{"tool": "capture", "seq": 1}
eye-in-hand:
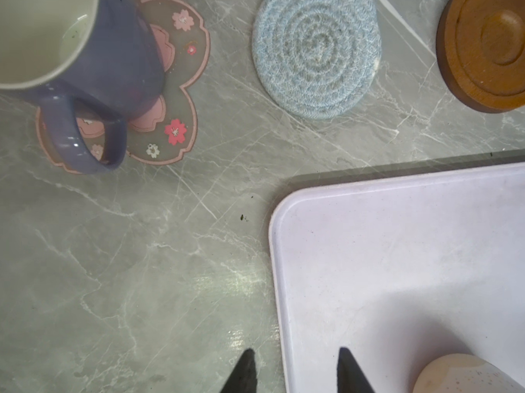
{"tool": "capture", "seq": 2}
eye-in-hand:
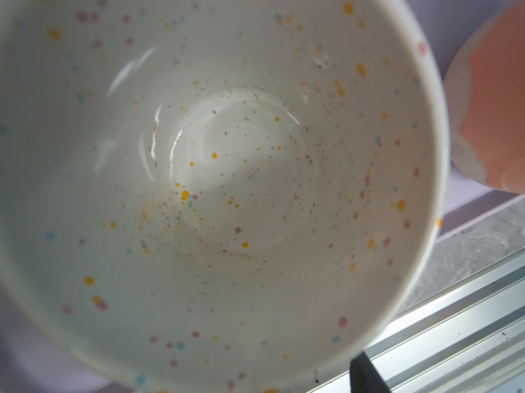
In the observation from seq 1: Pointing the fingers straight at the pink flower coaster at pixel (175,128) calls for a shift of 4 inches to the left and 2 inches up.
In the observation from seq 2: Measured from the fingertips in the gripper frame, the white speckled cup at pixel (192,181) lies 2 inches to the left, 2 inches up and 2 inches forward.
